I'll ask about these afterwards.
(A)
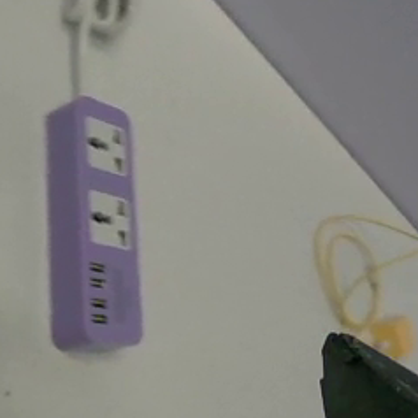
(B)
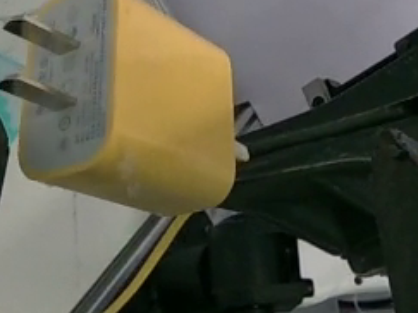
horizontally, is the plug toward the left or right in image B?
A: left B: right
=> A
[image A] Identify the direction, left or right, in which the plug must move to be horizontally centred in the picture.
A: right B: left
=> A
